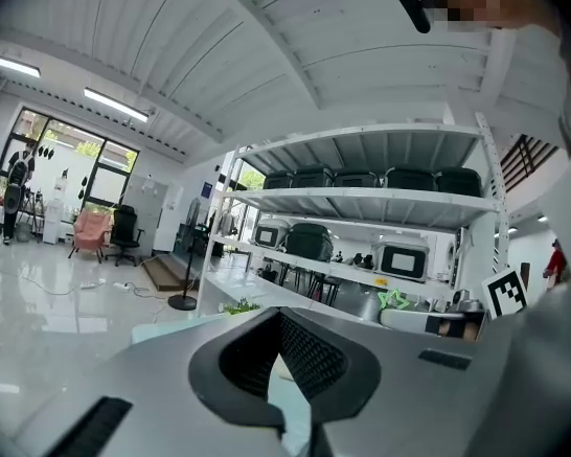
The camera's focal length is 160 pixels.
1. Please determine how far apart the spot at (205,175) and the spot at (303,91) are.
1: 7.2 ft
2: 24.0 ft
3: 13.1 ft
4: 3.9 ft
3
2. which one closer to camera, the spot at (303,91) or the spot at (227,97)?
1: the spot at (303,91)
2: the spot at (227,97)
1
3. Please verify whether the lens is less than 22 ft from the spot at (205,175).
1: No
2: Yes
2
